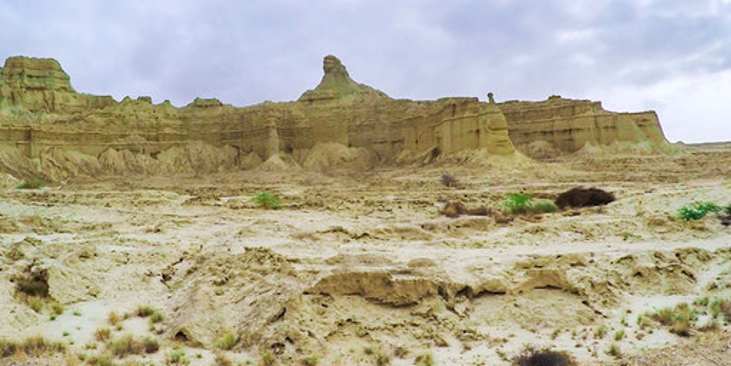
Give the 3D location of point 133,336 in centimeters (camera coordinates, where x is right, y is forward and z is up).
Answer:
(-354, 902, -235)

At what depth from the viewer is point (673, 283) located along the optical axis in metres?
11.5

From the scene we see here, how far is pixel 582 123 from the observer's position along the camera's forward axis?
53.8 metres

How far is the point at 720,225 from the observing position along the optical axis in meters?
16.2

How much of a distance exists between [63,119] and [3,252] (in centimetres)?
5109

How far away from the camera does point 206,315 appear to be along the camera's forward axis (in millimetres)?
9560

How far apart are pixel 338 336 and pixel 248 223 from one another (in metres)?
9.91

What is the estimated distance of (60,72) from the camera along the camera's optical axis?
2438 inches

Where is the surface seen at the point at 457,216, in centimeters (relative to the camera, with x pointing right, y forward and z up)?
(302, 1942, -110)

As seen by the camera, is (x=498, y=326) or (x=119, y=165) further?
(x=119, y=165)

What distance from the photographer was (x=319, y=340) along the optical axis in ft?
28.7

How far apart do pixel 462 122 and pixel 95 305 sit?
141 feet

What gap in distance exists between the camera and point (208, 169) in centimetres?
5905

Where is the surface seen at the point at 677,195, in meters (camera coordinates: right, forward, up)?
(12.16, 22.95, -0.47)

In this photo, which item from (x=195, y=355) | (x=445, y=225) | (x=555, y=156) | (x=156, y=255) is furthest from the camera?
(x=555, y=156)

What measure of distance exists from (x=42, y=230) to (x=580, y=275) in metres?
13.6

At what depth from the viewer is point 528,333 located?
31.0 ft

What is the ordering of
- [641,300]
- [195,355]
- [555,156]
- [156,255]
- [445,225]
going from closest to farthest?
[195,355]
[641,300]
[156,255]
[445,225]
[555,156]

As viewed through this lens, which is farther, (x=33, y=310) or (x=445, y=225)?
(x=445, y=225)

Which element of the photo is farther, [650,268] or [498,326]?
[650,268]

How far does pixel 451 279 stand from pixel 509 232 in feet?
20.7

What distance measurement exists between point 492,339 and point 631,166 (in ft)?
117

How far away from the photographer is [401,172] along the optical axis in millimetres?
48223
